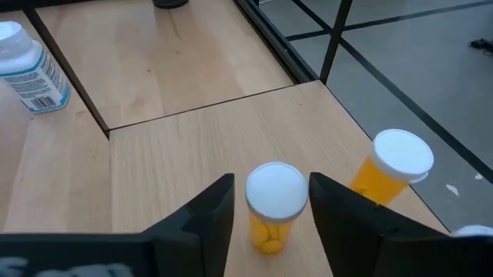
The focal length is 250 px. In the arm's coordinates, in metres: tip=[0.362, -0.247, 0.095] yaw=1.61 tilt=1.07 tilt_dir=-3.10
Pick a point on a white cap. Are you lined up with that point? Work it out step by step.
White cap: at (276, 188)
Spot straight below the gripper: (272, 183)
Offset right in the picture ≈ 0.001 m
Offset up in the picture ≈ -0.006 m
Picture right, in the arm's axes = (cos(yaw), sin(yaw)) = (cos(1.61), sin(1.61)) = (-0.039, 0.999)
Picture up, in the arm's axes = (-sin(yaw), cos(yaw)) = (-0.999, -0.039)
Move = offset right * picture right + offset up * picture up = 0.001 * (-0.039, 0.999) + (-0.006) * (-0.999, -0.039) = (0.006, 0.001) m
Goal = tip + move = (0.362, -0.247) + (0.006, 0.001) = (0.368, -0.246) m
Length of the move = sqrt(0.006^2 + 0.001^2) = 0.006 m
Lined up (within 0.02 m)? 0.006 < 0.02, so yes
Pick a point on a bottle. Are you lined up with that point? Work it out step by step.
Bottle: at (397, 164)
Spot straight below the gripper: (272, 183)
Offset right in the picture ≈ 0.056 m
Offset up in the picture ≈ 0.007 m
Picture right, in the arm's axes = (cos(yaw), sin(yaw)) = (cos(1.61), sin(1.61)) = (-0.039, 0.999)
Picture up, in the arm's axes = (-sin(yaw), cos(yaw)) = (-0.999, -0.039)
Move = offset right * picture right + offset up * picture up = 0.056 * (-0.039, 0.999) + 0.007 * (-0.999, -0.039) = (-0.009, 0.056) m
Goal = tip + move = (0.362, -0.247) + (-0.009, 0.056) = (0.353, -0.191) m
Length of the move = sqrt((-0.009)^2 + 0.056^2) = 0.057 m
Lined up (within 0.02 m)? 0.057 >= 0.02, so no
